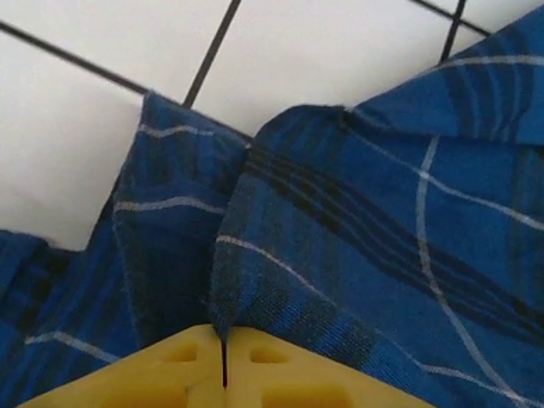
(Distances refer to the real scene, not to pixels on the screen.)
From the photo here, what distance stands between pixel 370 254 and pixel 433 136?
0.207 feet

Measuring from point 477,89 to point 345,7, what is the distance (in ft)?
0.226

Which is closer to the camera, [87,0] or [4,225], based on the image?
[4,225]

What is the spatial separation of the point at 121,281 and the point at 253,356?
12.5 cm

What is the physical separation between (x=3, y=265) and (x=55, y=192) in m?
0.034

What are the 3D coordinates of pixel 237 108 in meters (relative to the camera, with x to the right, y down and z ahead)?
(-0.015, -0.041, 0.234)

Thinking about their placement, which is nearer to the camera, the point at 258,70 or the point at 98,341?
the point at 98,341

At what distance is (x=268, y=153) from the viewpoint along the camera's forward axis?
22.1 centimetres

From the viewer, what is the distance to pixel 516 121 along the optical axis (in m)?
0.246

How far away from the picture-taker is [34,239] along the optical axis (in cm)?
20.0

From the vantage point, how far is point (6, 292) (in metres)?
0.189

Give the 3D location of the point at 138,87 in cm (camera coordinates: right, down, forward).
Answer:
(-5.6, -4.8, 22.4)

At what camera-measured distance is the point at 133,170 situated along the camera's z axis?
0.195 meters

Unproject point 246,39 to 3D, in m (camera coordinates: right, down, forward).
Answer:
(-0.011, -0.072, 0.240)

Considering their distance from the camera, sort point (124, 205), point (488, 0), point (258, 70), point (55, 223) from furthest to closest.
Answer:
point (488, 0), point (258, 70), point (55, 223), point (124, 205)

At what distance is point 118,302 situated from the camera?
7.65 inches

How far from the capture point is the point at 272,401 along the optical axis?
7.3cm

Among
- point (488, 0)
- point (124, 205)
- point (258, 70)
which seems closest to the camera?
point (124, 205)

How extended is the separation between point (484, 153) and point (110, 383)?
0.217 m

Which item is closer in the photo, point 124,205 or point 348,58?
point 124,205

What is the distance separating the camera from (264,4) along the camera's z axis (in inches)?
9.67

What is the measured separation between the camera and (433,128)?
23.7 centimetres

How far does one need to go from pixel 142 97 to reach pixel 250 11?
0.209 ft
